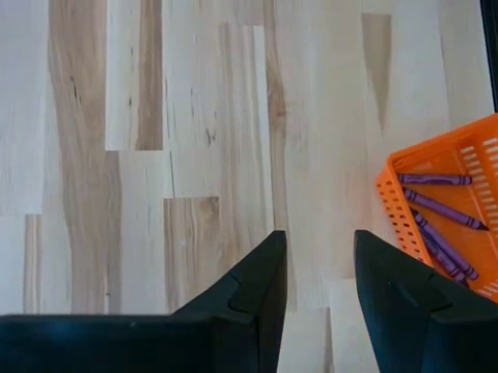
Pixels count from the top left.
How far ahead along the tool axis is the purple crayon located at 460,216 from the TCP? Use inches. 7.1in
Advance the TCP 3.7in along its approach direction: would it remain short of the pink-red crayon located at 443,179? yep
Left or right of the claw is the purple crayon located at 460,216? right
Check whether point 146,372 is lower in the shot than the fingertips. yep
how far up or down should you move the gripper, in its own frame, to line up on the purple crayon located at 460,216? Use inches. down by 2.8in
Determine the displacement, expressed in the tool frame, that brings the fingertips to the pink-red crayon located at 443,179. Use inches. right by 5.0in, down by 1.6in, forward by 7.6in
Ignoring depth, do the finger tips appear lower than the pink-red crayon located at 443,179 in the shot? yep
